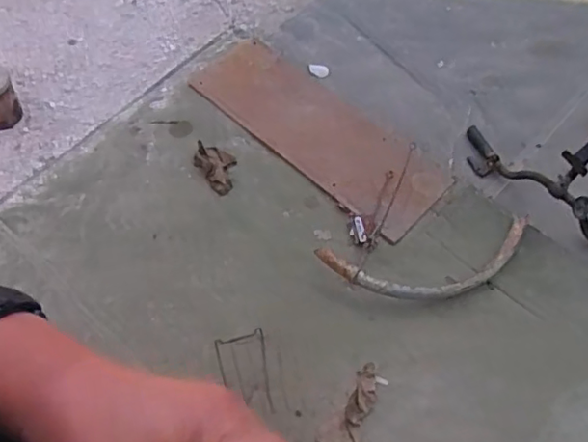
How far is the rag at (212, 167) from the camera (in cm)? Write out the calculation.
Opposite edges: (198, 139), (226, 194)
Actual size ~ 16.0 cm
Apparent size = sqrt((226 - 198)**2 + (194 - 139)**2) = 62 px
Focal length ~ 590 px
Distance = focal length * actual size / apparent size = 590 * 16.0 / 62 = 152.3 cm
